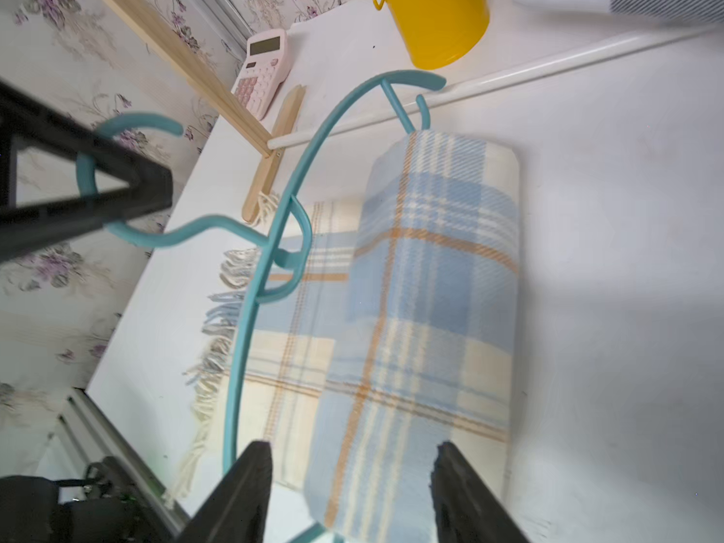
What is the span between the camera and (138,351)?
18.80 inches

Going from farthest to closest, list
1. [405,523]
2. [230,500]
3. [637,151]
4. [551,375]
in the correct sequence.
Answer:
[637,151], [551,375], [405,523], [230,500]

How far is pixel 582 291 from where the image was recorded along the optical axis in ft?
0.73

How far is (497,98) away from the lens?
1.050 ft

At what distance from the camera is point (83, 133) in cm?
12.9

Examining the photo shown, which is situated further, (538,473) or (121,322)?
(121,322)

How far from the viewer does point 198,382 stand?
37.9 cm

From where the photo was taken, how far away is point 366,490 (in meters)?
0.18

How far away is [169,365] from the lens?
42.6 cm

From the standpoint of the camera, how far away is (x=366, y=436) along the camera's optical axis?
0.637 feet

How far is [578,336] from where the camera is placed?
0.21 m

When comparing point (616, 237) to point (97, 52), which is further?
point (97, 52)

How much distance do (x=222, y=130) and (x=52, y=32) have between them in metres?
0.27

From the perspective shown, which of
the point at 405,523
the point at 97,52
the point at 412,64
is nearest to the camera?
the point at 405,523

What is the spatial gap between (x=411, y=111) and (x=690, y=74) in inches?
8.68

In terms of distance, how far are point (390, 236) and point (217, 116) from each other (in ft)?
2.12

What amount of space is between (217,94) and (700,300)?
0.47 metres

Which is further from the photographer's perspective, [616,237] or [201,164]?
[201,164]

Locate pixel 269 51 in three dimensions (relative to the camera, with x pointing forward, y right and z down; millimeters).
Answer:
(563, -162, -359)

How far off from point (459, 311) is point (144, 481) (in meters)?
0.41

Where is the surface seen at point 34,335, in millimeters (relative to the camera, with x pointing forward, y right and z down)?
(497, -530, 96)

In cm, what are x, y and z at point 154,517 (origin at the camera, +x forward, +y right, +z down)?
(33.4, -22.1, 24.4)

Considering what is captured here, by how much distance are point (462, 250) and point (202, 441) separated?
32.5 centimetres
